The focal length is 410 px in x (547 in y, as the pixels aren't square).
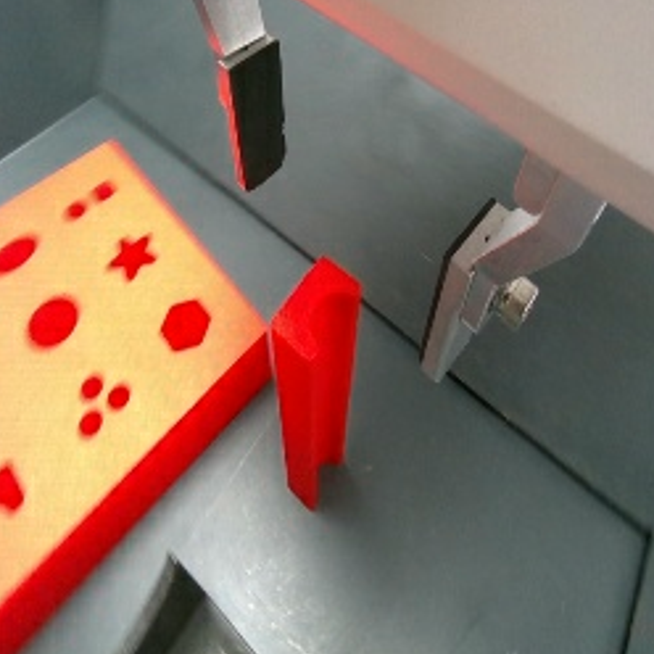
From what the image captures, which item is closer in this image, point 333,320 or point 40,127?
point 333,320

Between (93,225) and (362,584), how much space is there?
0.963 feet

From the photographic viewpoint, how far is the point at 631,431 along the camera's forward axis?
281 mm

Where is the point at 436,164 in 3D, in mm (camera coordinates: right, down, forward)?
(86, -96, 326)

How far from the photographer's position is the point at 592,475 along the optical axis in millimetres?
294

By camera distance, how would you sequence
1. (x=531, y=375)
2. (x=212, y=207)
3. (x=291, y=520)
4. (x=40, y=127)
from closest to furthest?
(x=291, y=520), (x=531, y=375), (x=212, y=207), (x=40, y=127)

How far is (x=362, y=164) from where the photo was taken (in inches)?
13.90

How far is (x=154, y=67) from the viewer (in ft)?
1.476

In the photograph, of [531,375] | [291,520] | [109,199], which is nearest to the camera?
[291,520]

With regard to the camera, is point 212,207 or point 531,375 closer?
point 531,375

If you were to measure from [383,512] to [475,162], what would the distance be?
207 millimetres

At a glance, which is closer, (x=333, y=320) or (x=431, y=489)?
(x=333, y=320)

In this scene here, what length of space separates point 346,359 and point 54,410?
0.194m

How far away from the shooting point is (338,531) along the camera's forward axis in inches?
11.17

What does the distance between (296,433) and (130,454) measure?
0.359ft

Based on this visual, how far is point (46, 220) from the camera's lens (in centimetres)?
33.4

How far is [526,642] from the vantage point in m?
0.258

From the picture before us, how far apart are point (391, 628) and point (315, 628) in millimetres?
48

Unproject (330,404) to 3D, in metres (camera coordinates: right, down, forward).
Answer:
(0.002, 0.035, 0.250)

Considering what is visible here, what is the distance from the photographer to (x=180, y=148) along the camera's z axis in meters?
0.443

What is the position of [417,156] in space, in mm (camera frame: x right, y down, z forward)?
(73, -103, 332)

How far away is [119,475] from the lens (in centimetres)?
24.4

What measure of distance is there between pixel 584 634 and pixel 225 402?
0.860 feet
